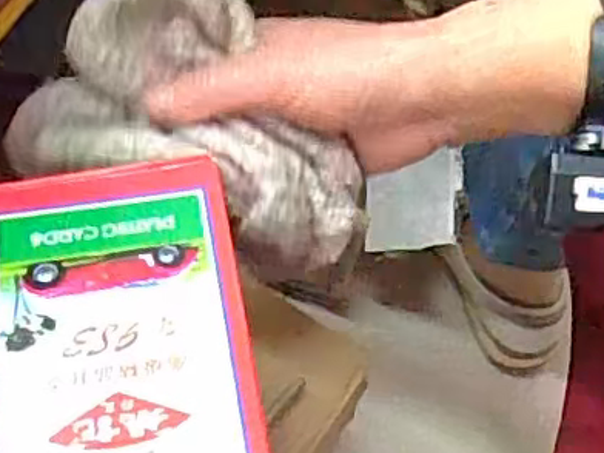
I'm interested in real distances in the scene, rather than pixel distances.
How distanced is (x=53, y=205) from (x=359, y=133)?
12.4cm

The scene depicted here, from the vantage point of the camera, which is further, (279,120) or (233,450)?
(279,120)

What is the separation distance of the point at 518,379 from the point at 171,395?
1.812 feet

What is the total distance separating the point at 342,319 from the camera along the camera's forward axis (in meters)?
0.80

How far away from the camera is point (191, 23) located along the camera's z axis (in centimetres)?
35.3

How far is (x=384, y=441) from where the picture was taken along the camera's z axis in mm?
778

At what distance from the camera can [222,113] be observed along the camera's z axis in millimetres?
355

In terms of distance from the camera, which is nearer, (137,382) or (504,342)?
(137,382)

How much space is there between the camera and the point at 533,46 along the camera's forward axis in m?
0.34

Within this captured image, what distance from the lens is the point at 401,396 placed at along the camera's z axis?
2.592ft

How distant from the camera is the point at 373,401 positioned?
788 millimetres

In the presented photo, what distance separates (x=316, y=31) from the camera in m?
0.36

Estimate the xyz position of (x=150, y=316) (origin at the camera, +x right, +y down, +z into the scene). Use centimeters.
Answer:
(-5.2, 3.1, 30.6)

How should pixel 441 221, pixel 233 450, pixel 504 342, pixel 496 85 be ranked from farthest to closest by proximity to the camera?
pixel 504 342, pixel 441 221, pixel 496 85, pixel 233 450

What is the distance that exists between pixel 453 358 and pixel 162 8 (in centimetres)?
52.6

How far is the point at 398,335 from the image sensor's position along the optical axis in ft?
2.63

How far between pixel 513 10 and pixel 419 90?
0.159ft

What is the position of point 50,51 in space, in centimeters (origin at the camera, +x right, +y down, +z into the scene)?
(-20.2, -14.0, 71.7)

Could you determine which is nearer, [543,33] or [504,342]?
[543,33]

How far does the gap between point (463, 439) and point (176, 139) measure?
1.688 feet

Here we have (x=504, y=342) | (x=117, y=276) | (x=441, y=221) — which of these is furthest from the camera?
(x=504, y=342)

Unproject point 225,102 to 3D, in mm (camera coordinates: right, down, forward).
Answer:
(-30, -49, 353)

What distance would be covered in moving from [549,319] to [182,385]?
49.4 cm
